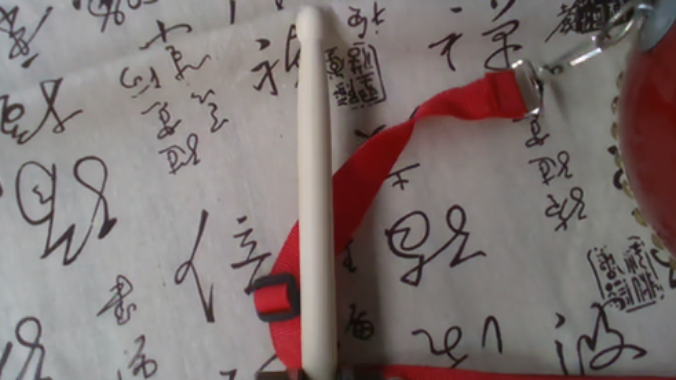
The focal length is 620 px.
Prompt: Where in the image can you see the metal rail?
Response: Metal rail not visible.

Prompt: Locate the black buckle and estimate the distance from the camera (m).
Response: (278, 296), 0.258 meters

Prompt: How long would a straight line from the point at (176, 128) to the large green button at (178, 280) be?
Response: No large green button in view.

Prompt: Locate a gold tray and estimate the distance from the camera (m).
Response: Gold tray not visible.

